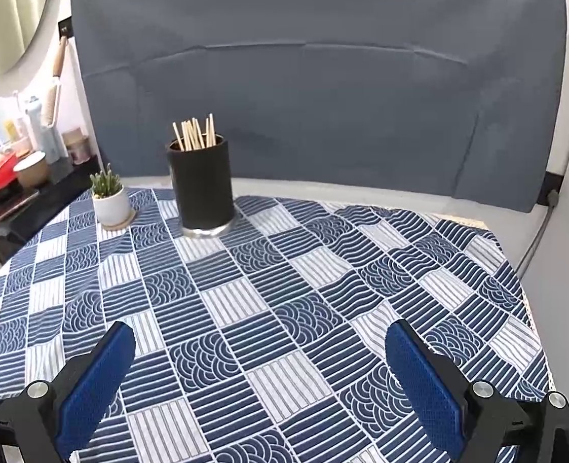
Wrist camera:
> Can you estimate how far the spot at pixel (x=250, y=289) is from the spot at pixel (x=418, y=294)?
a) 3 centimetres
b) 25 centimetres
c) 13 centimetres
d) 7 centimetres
b) 25 centimetres
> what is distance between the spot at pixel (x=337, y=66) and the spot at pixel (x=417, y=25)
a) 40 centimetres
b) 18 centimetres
b) 18 centimetres
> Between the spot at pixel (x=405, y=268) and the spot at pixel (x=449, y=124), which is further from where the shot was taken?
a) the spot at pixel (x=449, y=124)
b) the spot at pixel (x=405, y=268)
a) the spot at pixel (x=449, y=124)
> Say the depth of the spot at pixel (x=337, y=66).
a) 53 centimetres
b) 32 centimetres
a) 53 centimetres
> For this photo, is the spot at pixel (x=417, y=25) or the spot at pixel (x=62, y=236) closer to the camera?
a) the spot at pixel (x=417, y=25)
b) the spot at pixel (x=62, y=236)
a) the spot at pixel (x=417, y=25)
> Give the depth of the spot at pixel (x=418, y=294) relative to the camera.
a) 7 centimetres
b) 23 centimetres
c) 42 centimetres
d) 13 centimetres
c) 42 centimetres
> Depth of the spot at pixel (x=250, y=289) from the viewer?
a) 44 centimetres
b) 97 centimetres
a) 44 centimetres
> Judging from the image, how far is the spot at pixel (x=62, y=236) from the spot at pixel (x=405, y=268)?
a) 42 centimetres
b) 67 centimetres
b) 67 centimetres
